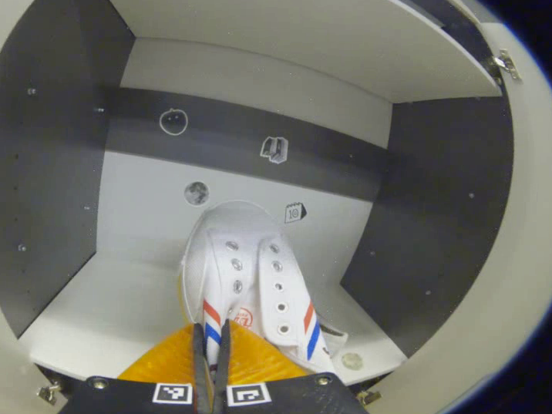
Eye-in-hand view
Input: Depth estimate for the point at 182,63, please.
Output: That's 11.1 in.
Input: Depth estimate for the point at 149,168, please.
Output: That's 11.7 in.
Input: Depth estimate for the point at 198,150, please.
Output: That's 12.0 in.
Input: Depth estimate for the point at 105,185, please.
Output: That's 11.2 in.
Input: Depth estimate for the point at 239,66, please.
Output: That's 12.1 in.
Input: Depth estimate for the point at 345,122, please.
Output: That's 15.2 in.
